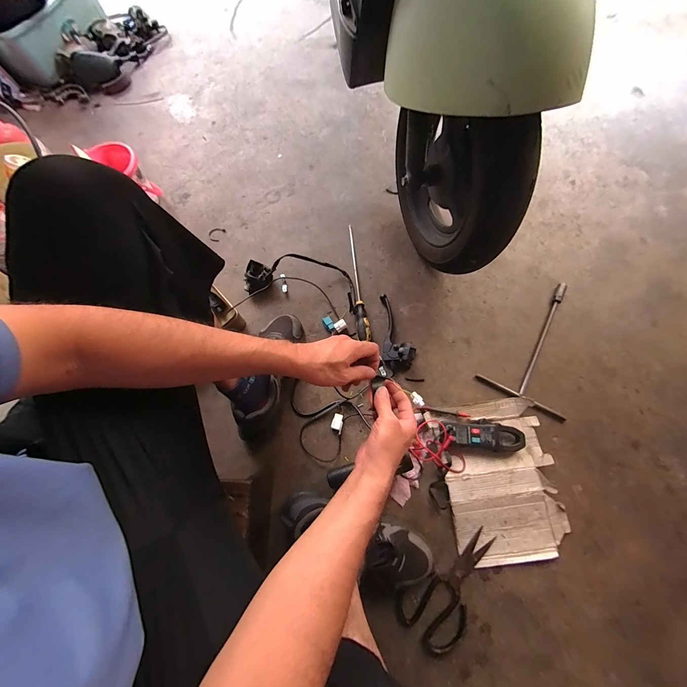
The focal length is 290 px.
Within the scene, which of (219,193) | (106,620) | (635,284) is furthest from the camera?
(219,193)

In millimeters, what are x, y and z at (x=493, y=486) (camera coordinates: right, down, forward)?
(300, 286, 580)

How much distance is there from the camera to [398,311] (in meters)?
0.71

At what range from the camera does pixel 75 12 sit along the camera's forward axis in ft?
3.21

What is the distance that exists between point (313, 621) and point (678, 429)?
32.69 inches

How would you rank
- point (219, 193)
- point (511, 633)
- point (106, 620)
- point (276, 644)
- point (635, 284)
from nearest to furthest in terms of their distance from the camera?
point (106, 620) → point (276, 644) → point (511, 633) → point (635, 284) → point (219, 193)

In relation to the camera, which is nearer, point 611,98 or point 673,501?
point 673,501

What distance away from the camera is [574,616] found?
533 millimetres

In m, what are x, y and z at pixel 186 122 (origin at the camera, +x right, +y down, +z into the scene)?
(-0.528, -0.741, 0.972)

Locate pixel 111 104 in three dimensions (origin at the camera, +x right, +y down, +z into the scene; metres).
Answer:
(-0.818, -0.842, 1.020)

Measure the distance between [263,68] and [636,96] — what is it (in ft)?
4.11

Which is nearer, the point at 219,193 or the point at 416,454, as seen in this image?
the point at 416,454

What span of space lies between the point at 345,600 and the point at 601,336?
778 mm

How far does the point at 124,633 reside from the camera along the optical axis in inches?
8.49

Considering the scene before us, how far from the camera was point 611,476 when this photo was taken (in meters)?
0.59

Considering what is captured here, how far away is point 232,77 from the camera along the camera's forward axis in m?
1.02

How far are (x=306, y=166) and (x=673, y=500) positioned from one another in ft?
3.93

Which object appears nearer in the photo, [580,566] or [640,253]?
[580,566]

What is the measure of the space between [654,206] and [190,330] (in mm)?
1190

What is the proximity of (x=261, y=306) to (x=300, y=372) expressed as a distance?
398 mm

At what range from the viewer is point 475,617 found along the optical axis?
1.763 feet

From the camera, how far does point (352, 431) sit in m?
0.63

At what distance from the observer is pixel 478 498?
574 mm
